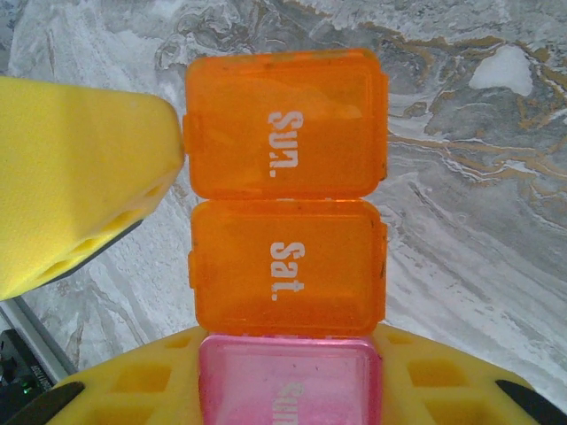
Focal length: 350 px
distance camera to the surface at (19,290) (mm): 85
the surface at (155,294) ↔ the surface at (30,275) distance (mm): 173
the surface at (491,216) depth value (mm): 133
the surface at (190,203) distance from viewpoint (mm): 228
